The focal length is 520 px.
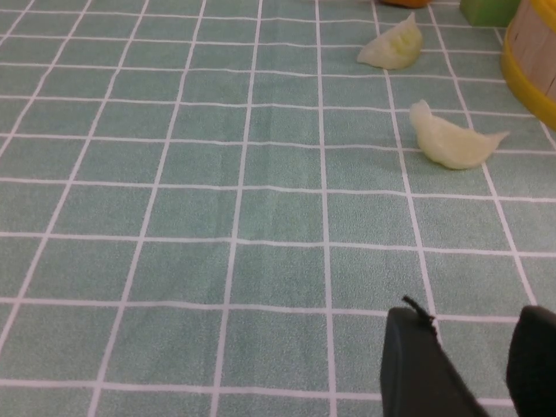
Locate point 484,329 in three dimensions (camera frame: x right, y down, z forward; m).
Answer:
(0.092, 0.054, 0.237)

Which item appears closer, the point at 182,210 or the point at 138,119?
the point at 182,210

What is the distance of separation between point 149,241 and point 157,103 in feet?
0.401

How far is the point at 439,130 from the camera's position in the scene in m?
0.304

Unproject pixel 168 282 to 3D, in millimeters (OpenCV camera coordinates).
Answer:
(-52, 35, 247)

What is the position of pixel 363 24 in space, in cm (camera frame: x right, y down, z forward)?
(7.0, -15.2, 43.6)

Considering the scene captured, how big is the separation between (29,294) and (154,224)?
0.068m

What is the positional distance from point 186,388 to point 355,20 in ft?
1.116

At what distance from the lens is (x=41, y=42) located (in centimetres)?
39.7

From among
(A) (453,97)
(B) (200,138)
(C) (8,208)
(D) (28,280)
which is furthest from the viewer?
(A) (453,97)

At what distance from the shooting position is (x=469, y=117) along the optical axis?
0.350 metres

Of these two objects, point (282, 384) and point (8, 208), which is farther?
point (8, 208)

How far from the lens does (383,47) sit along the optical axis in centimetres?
38.4

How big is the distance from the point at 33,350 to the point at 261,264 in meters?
0.108

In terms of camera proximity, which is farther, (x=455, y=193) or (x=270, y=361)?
(x=455, y=193)

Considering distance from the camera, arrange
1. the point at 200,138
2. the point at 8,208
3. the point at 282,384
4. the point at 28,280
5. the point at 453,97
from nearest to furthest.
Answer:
1. the point at 282,384
2. the point at 28,280
3. the point at 8,208
4. the point at 200,138
5. the point at 453,97

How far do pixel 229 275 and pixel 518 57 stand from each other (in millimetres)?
261

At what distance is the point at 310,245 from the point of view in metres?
0.266

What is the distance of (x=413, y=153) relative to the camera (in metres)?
0.321

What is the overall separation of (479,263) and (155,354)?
0.530 feet

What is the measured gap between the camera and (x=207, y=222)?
275mm

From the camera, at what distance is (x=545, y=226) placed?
283 millimetres

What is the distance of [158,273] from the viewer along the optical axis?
0.251 m
